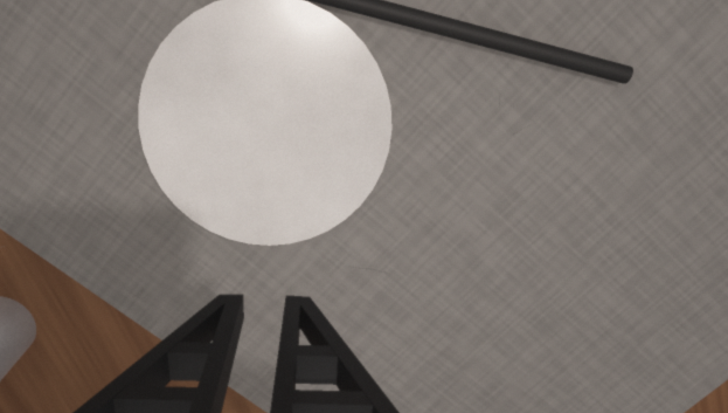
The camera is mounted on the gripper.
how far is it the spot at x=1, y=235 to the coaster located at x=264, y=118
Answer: 124mm
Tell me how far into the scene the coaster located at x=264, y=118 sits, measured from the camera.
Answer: 217mm
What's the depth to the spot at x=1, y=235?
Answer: 229mm
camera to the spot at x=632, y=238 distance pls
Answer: 251mm
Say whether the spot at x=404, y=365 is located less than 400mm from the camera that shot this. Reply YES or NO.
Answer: YES
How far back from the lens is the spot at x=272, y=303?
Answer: 248mm
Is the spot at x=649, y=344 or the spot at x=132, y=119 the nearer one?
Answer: the spot at x=132, y=119
